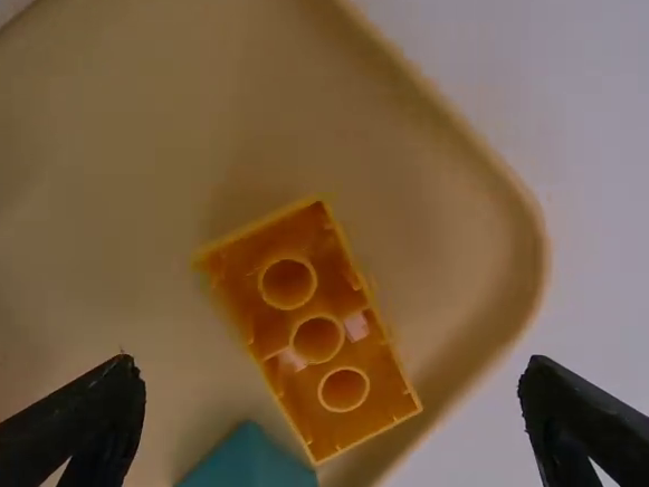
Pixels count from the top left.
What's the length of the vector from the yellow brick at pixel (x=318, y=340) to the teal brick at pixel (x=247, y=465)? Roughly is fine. 5 centimetres
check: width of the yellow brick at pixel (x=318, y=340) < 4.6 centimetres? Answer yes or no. yes
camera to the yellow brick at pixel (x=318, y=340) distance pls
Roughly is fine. 11 centimetres
